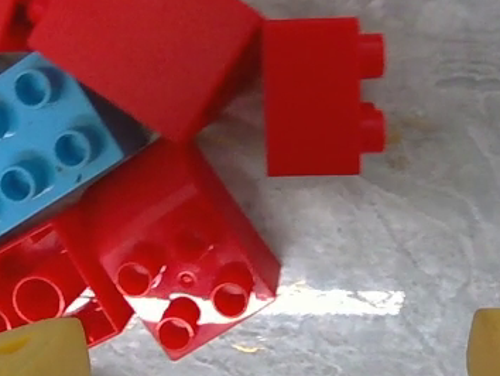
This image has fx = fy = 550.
If the image is covered over from the top downward, is the small red brick located at x=312, y=96 hidden before the red two-by-two brick located at x=178, y=265?
Answer: yes
Suppose the camera were aimed squarely at the red two-by-two brick located at x=178, y=265. Which way, left or right, should it pan to center the small red brick located at x=312, y=96?
Answer: right
To make the small red brick located at x=312, y=96 bump the red two-by-two brick located at x=178, y=265 by a sideways shove, should the shove go leftward or rightward, as the camera sees it?
Answer: leftward
